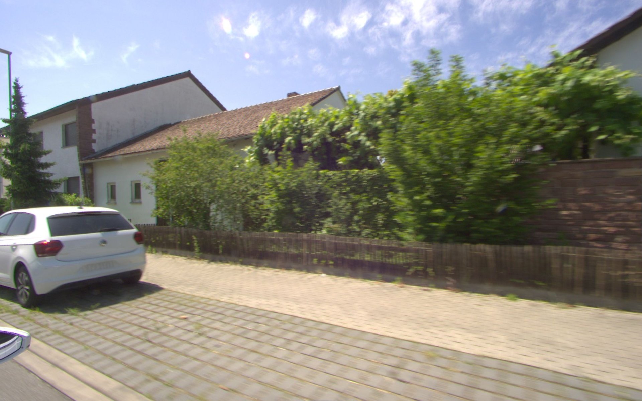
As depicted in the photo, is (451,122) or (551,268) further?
(451,122)

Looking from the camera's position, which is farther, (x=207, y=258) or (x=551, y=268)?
(x=207, y=258)

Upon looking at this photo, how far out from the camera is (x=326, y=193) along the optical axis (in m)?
8.32

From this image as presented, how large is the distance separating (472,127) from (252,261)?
5303mm

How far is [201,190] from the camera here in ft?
29.3

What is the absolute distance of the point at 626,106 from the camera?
5.78m

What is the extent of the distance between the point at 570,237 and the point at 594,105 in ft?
7.52

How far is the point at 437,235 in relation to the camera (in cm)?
568

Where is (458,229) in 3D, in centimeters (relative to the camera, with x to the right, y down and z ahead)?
(239, 38, 573)

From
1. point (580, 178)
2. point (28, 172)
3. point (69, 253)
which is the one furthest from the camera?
point (28, 172)

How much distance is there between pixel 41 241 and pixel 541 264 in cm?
722

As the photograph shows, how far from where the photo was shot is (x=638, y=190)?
548cm

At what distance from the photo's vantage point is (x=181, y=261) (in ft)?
26.8

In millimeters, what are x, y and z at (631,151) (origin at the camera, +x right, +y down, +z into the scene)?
(5918, -1007, 6266)

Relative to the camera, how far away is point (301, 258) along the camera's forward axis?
6.93 metres

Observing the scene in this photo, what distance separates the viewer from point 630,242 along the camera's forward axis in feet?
18.3

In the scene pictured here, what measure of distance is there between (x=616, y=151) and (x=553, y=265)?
11.9ft

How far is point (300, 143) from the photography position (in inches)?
380

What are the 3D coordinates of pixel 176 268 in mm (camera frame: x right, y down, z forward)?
(-3206, 1319, 7281)

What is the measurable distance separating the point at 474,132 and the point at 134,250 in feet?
20.2

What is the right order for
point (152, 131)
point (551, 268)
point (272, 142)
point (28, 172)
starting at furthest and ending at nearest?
1. point (152, 131)
2. point (28, 172)
3. point (272, 142)
4. point (551, 268)

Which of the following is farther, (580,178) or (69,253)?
(580,178)

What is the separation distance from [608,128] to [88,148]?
20656 mm
